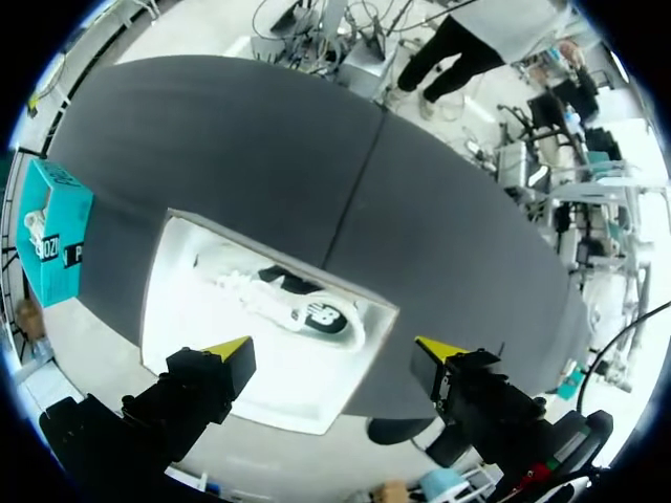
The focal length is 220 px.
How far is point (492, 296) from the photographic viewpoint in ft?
1.617

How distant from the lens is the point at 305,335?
31.8cm

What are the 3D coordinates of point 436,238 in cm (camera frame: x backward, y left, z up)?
(-43.7, -21.2, 4.2)

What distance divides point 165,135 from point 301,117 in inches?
11.67

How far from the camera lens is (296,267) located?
0.982 feet

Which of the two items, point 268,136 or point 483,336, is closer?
point 268,136

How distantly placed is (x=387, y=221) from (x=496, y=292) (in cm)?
39.5

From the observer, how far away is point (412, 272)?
43.2 cm

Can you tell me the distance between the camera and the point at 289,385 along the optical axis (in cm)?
36.3

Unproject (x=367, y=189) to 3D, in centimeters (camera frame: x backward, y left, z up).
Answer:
(-39.8, -5.7, 12.9)

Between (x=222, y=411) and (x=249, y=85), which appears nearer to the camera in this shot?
(x=222, y=411)

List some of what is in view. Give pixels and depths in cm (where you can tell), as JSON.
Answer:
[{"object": "teal box", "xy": [47, 230]}, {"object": "shoe", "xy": [288, 310], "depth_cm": 30.3}]

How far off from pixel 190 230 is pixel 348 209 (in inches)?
11.66

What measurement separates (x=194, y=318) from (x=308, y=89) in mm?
508

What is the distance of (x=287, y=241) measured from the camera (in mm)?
378

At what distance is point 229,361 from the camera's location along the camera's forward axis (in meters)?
0.080

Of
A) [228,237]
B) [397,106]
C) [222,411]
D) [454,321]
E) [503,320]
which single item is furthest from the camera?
[397,106]

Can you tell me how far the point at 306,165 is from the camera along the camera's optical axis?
37.2 centimetres
